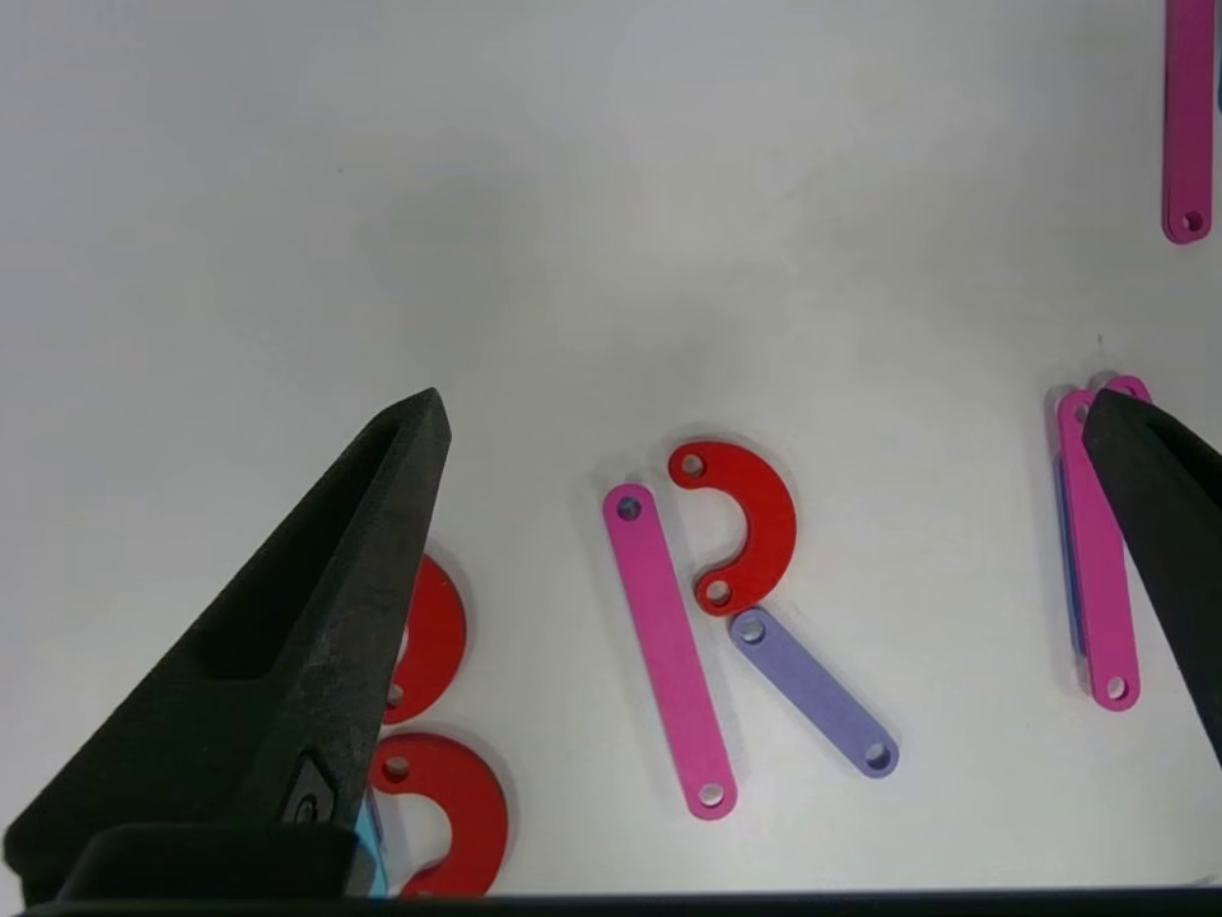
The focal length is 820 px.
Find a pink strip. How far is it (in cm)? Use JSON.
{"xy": [691, 727], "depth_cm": 31.2}
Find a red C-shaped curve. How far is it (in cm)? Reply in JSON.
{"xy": [719, 466], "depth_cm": 32.4}
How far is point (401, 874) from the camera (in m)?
0.308
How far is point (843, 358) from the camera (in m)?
0.336
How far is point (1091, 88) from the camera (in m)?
0.353
